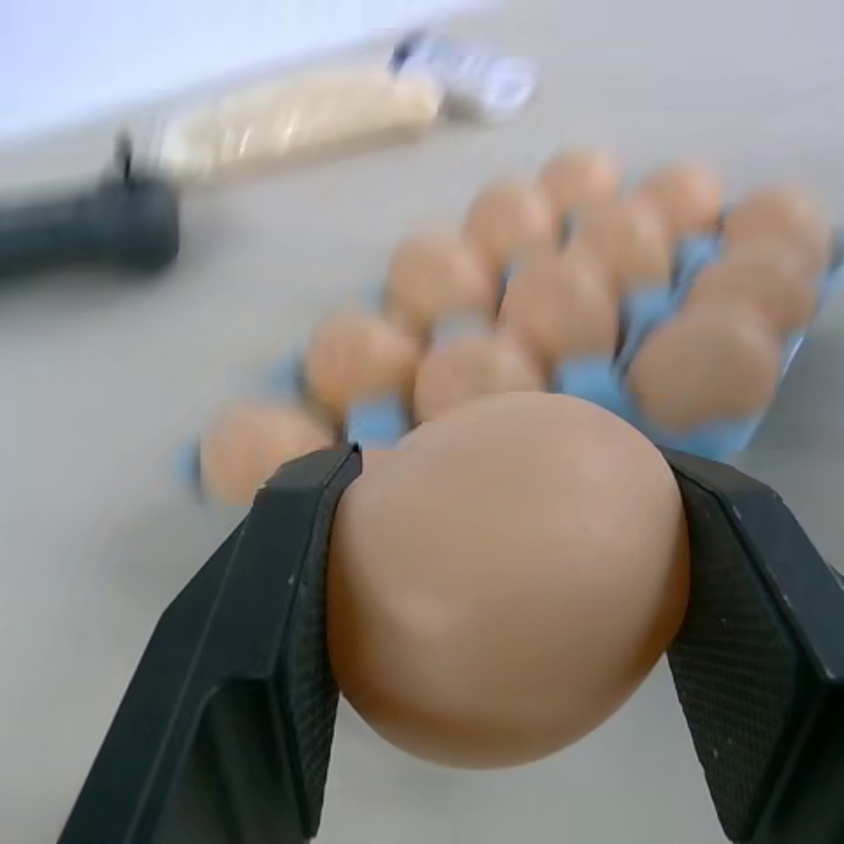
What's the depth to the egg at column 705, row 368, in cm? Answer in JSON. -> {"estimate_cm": 19.6}
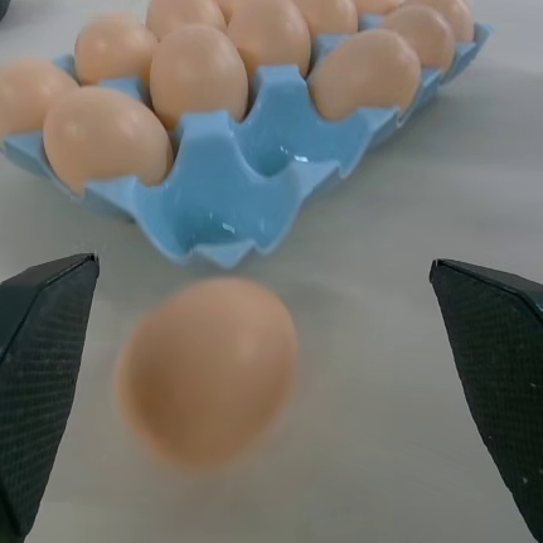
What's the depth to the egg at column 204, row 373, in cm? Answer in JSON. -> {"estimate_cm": 10.1}
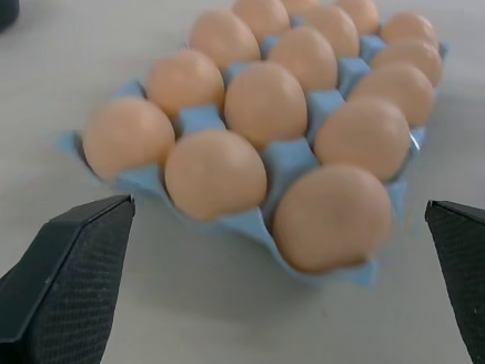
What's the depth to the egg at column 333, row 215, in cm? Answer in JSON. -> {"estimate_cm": 14.8}
